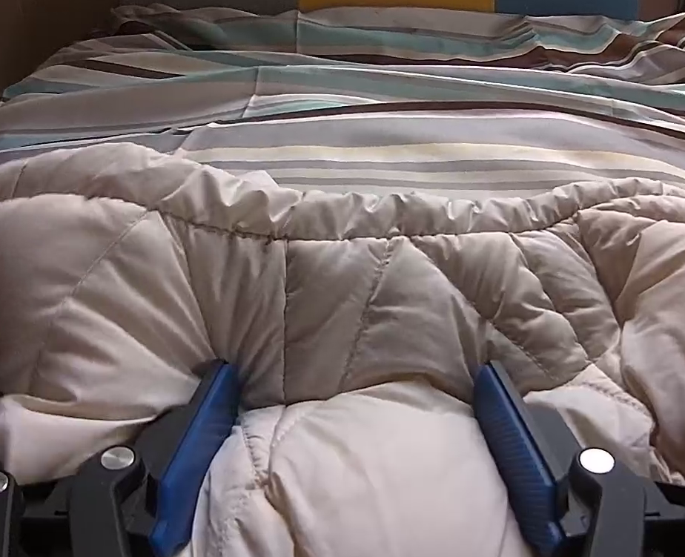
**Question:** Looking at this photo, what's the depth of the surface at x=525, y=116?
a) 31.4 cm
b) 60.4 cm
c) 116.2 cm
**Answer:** a) 31.4 cm

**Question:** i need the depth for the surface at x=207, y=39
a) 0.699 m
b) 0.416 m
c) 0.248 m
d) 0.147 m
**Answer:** a) 0.699 m

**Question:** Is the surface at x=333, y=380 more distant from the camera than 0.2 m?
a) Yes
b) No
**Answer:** b) No

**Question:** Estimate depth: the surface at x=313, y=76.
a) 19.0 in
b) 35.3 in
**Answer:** a) 19.0 in

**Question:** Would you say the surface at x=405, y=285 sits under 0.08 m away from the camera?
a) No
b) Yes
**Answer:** a) No

